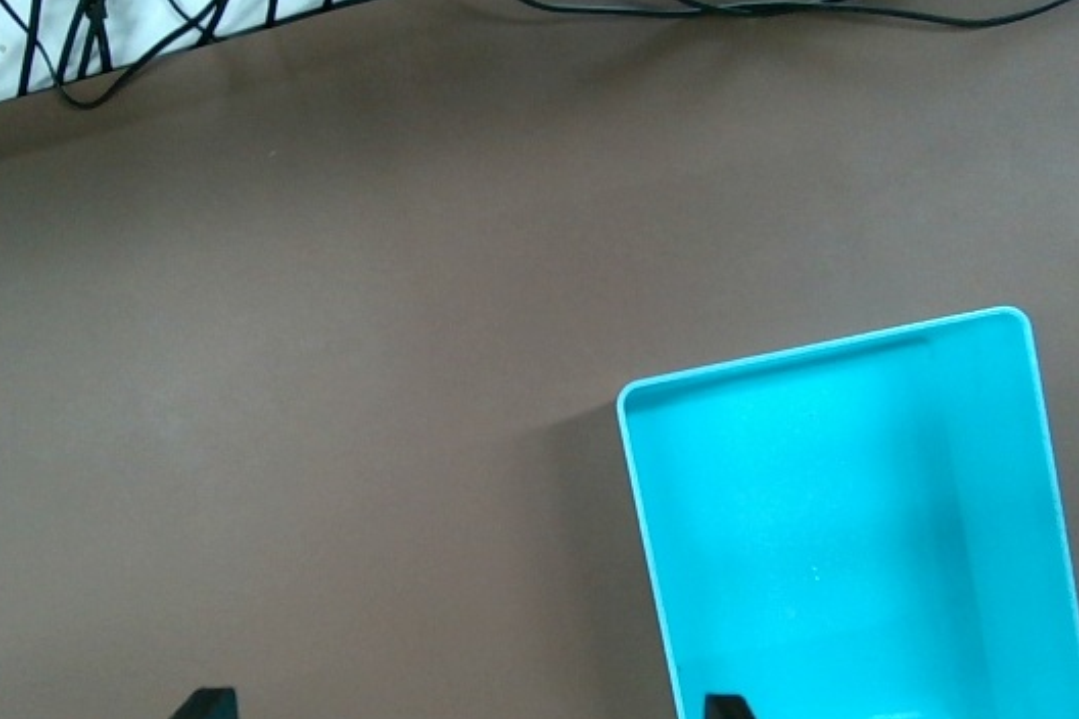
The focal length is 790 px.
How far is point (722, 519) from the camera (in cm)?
55.8
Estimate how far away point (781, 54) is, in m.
0.550
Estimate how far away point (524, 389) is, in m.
0.564
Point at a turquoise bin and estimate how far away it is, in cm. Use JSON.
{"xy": [849, 501], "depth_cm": 55.5}
